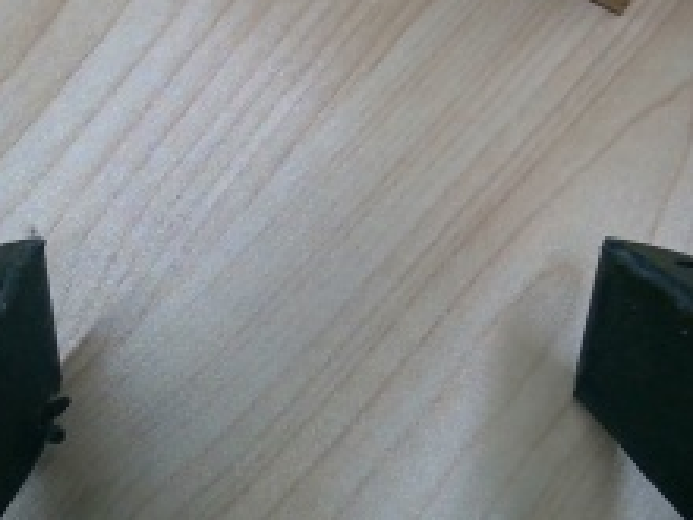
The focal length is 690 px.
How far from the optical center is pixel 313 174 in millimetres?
117

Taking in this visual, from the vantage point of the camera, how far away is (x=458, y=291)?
10.9 centimetres

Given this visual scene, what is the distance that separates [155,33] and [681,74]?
0.10 m

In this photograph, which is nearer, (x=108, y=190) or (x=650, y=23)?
(x=108, y=190)

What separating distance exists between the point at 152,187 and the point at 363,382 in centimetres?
4.7

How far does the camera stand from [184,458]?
3.65 inches

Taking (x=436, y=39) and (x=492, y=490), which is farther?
(x=436, y=39)

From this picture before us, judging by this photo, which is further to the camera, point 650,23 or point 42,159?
point 650,23

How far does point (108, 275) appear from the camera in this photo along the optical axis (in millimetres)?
104

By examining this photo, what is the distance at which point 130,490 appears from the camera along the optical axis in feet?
0.29

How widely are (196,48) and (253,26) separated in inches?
0.46

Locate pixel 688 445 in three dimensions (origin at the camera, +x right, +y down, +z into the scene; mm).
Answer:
(36, 20, 76)

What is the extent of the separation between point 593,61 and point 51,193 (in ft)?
0.33

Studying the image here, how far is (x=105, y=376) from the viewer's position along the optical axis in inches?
3.82

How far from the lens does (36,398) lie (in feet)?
0.26

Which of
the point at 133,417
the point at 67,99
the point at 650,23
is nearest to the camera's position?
the point at 133,417

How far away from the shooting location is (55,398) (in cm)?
9.3

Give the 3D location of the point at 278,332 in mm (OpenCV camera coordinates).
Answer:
(-10, 11, 103)

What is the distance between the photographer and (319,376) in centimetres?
10.1

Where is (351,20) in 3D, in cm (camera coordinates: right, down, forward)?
(0.0, -4.5, 13.3)

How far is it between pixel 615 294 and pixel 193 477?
0.196 feet

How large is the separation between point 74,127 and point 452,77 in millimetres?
68

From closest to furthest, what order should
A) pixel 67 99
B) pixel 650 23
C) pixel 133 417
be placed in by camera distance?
pixel 133 417, pixel 67 99, pixel 650 23
